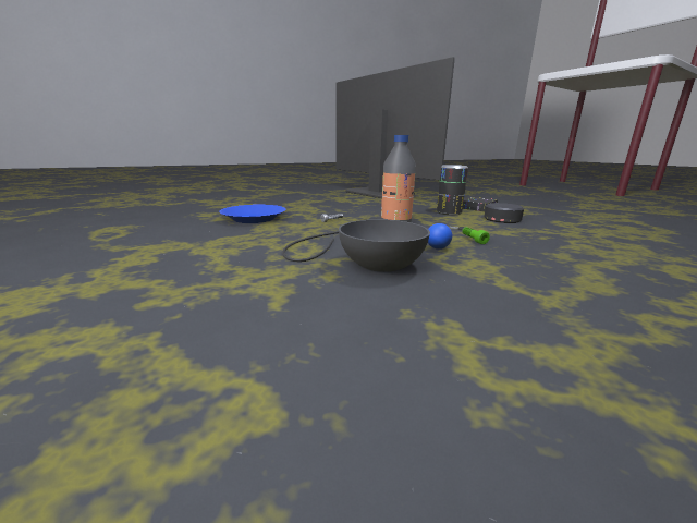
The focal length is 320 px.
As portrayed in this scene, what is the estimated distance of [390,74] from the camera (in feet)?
3.449

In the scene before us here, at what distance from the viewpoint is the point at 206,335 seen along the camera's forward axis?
0.301 m

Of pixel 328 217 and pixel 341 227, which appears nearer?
pixel 341 227

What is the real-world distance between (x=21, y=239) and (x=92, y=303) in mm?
396

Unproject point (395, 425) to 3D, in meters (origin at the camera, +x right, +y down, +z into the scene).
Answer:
(0.030, 0.105, 0.207)

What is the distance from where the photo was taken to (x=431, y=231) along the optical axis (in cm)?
54.5

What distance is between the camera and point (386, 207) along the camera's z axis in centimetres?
71.0

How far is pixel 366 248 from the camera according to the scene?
41.5 cm

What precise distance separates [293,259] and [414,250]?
0.183 meters

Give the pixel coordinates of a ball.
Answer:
(439, 235)

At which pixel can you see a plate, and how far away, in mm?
(253,211), 809 mm

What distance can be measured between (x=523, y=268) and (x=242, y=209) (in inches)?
24.79

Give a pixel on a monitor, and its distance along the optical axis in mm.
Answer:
[390, 114], 1085 mm

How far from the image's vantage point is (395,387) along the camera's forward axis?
9.43 inches

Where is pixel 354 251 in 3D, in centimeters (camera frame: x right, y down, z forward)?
(0.8, -1.4, 43.0)

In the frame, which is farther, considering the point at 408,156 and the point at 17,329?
the point at 408,156

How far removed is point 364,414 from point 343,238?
0.261m

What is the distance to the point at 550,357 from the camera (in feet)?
0.903

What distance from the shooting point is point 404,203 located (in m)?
0.696

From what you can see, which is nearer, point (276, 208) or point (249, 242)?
point (249, 242)
